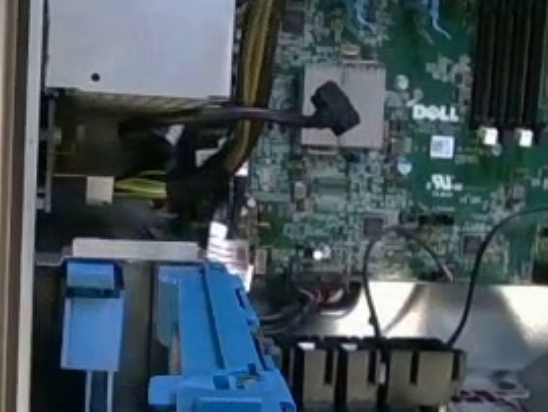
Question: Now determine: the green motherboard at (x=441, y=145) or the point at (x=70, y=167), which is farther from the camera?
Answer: green motherboard at (x=441, y=145)

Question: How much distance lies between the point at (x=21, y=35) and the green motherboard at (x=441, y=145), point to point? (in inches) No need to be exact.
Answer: 11

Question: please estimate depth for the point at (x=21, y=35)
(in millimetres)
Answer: 253

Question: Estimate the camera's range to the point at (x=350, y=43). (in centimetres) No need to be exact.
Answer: 44

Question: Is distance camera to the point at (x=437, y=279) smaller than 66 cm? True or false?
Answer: true

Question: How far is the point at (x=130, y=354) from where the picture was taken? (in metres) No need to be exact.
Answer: 0.31

